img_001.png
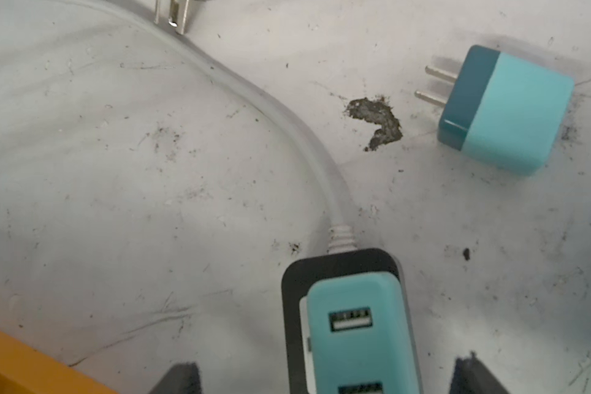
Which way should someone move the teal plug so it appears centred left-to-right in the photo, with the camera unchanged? Left.
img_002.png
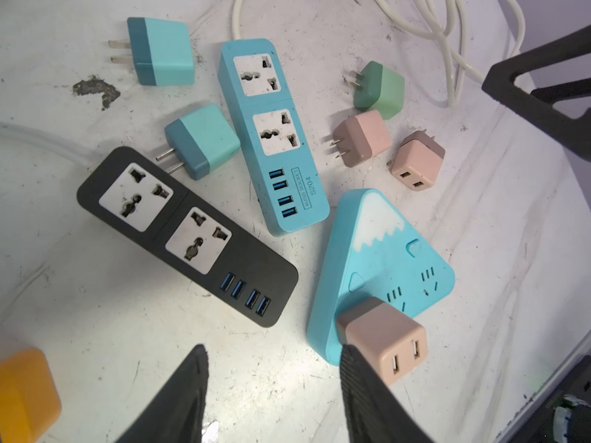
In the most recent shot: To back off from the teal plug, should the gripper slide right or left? Right.
